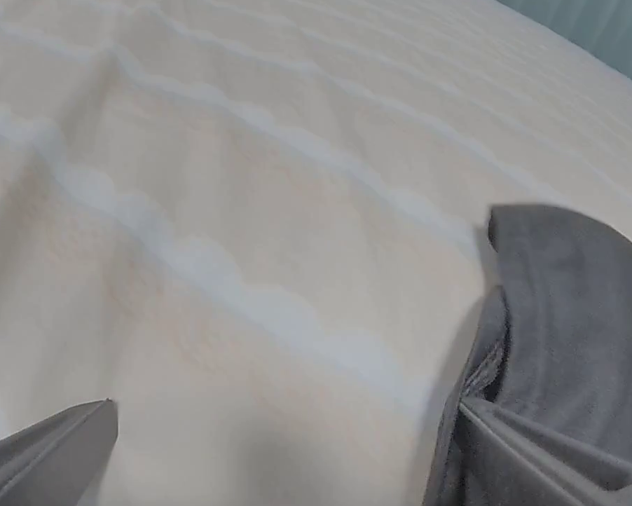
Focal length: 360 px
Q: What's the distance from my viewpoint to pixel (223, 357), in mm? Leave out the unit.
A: 97
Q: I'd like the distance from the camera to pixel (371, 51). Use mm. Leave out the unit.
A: 267
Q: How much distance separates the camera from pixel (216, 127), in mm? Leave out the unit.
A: 153
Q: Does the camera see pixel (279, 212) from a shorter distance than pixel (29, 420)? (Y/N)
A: N
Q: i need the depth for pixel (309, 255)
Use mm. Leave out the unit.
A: 126
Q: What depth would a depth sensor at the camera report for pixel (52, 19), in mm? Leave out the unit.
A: 194
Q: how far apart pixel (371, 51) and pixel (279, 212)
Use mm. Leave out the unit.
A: 206
